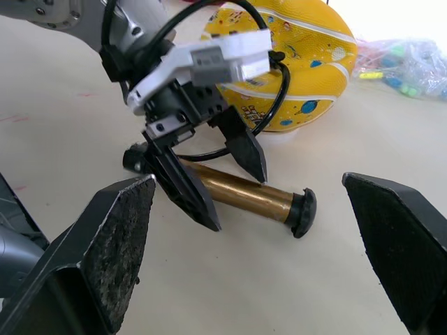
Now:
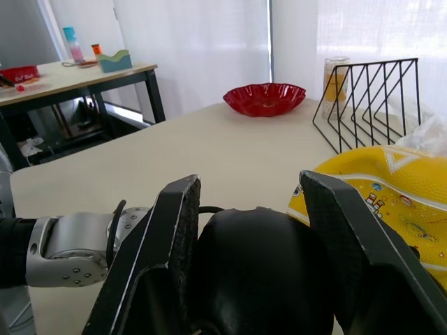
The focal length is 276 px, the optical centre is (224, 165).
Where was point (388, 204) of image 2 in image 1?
[276, 33]
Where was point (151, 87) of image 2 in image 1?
out of view
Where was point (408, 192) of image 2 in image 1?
[289, 17]
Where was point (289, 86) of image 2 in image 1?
out of view
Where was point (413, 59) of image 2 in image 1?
out of view
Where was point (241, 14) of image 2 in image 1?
out of view
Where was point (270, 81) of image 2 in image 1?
out of view
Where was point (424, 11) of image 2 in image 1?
out of view
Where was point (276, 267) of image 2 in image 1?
on the gripper
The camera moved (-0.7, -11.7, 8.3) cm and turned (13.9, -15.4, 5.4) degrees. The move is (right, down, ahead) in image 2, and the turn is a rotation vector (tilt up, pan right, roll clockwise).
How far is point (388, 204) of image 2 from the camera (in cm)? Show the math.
In image 1: (276, 33)
Lens distortion: small
Without the rotation = (276, 33) rotated by (-13.9, 15.4, -5.4) degrees = (341, 93)
Parallax in y = 93 - 204 = -111 px
Pixels from centre = 93 - 165 = -72 px
Depth = (focal length · move down - pixels from centre · move ahead) / parallax = (276 · (-11.7) - (-72) · 8.3) / (-111) = (-3229.2 - (-597.6)) / (-111) = -2631.6 / (-111) = 23.7 cm
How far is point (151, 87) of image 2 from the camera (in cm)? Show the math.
In image 1: out of view, so can't triangulate
Depth by eye ≈ 142.1 cm
